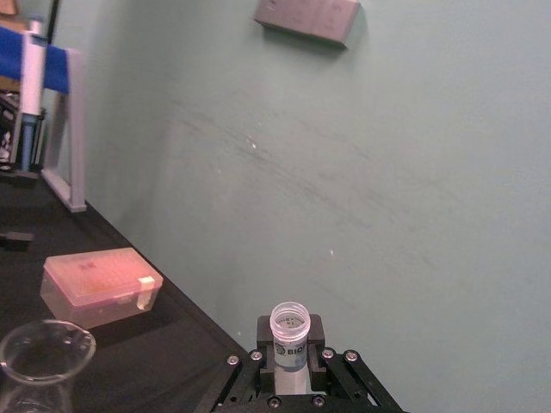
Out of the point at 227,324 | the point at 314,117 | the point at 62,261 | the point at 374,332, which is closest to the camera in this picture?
the point at 62,261

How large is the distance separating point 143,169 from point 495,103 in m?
0.955

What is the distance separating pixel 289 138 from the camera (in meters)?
0.807

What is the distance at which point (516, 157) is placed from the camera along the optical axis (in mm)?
572

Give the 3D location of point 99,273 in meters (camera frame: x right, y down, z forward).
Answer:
(-0.213, 0.081, 0.410)

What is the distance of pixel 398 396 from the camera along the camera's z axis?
2.312ft

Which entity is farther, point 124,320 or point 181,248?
point 181,248

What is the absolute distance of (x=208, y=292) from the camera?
0.972 meters

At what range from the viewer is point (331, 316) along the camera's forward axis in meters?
0.772

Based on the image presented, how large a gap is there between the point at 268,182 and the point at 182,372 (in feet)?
1.711

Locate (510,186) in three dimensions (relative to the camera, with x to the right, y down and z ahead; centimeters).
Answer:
(40.6, -3.6, 57.7)

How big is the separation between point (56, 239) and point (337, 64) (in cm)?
63.4

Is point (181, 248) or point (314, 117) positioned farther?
point (181, 248)

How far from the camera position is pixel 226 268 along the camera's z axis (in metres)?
0.928

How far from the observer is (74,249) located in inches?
20.24

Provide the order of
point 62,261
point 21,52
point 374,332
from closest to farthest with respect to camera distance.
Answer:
point 62,261 < point 21,52 < point 374,332

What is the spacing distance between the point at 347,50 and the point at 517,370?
691 mm

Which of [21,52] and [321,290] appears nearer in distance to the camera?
[21,52]

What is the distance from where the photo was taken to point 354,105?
2.363ft

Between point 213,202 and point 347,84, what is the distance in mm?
460

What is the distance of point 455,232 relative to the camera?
2.053 ft

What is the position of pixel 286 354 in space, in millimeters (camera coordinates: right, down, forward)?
(5, 62, 142)

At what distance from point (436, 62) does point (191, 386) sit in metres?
0.672
